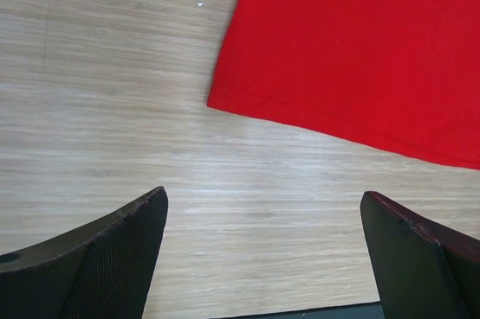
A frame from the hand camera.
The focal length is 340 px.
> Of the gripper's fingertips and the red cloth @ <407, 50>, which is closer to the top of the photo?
the red cloth @ <407, 50>
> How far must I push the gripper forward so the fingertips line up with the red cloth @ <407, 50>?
~21.2 cm
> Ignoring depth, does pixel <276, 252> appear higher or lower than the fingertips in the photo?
lower
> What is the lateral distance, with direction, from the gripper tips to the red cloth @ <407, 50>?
right by 13.8 cm
